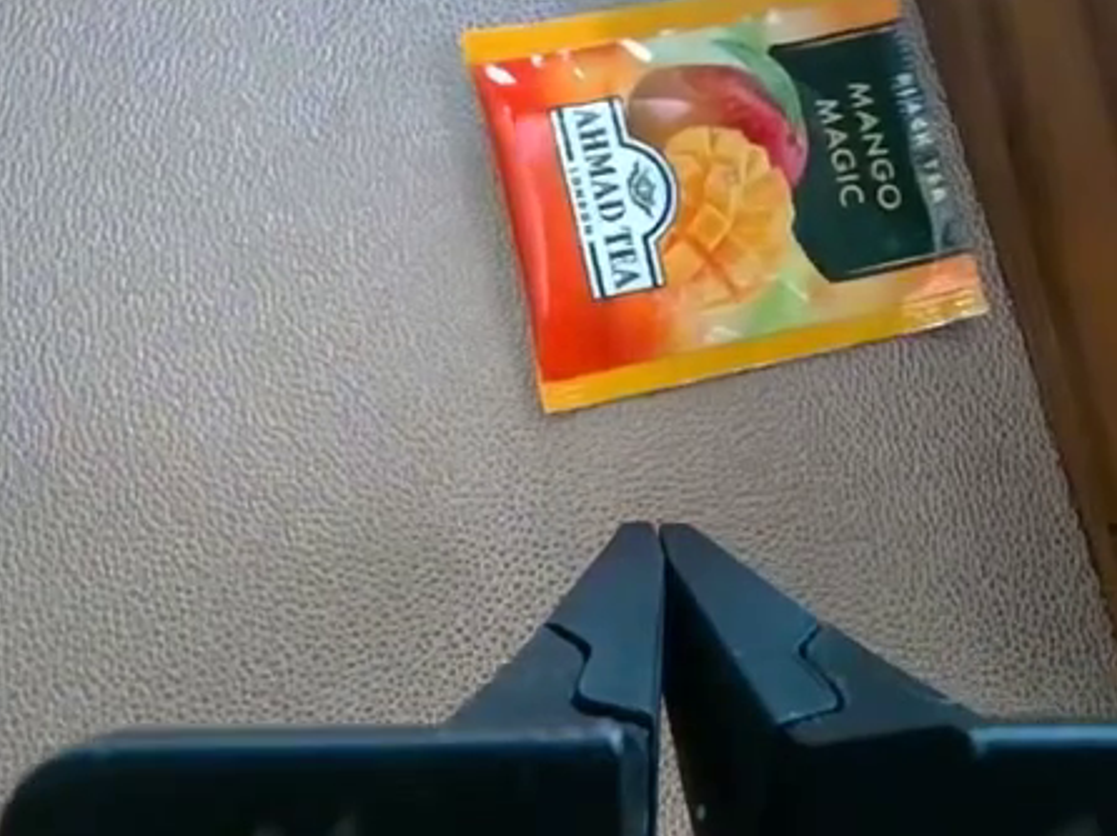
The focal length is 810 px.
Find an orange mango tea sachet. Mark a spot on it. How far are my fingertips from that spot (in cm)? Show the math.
Where the fingertips would meet: at (669, 553), depth ~ 10.9 cm
Orange mango tea sachet: at (740, 229), depth ~ 14.1 cm
Ahead = object depth - fingertip depth = 14.1 - 10.9 = 3.2 cm
Right of the fingertips ~ 1.5 cm
Down from the fingertips ~ -5.1 cm
Straight-line distance = sqrt(ahead**2 + right**2 + down**2) = sqrt(3.2**2 + 1.5**2 + (-5.1)**2) = 6.2 cm
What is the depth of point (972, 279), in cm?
14.3
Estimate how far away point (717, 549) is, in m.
0.094
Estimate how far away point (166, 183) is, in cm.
13.7
